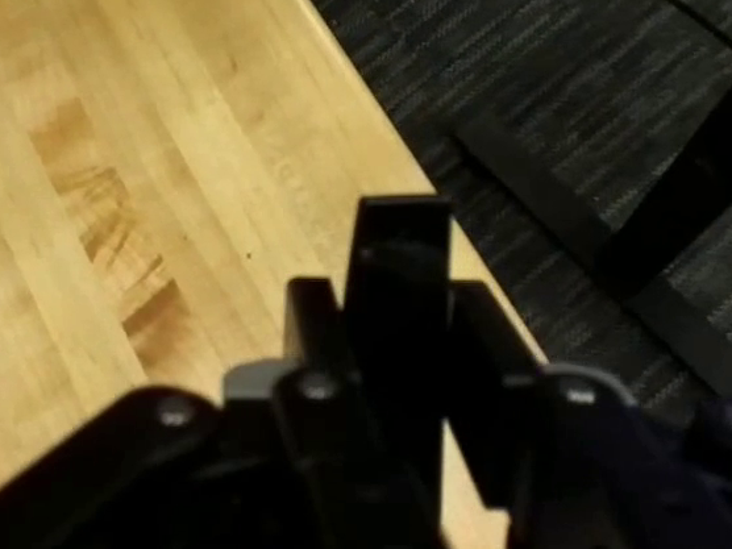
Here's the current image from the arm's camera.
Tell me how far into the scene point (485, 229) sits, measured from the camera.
about 142.1 centimetres
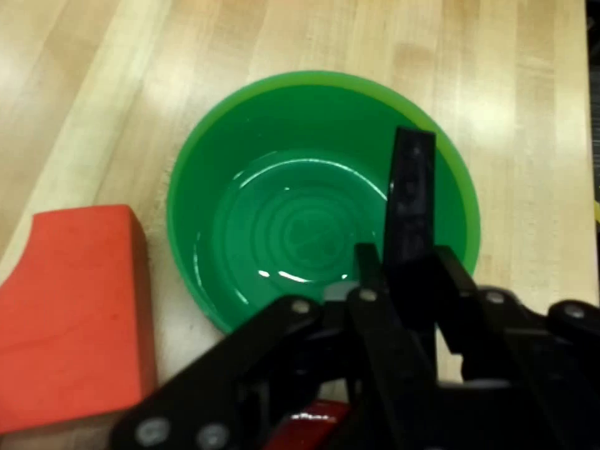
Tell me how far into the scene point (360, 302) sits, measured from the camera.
about 12.1 centimetres
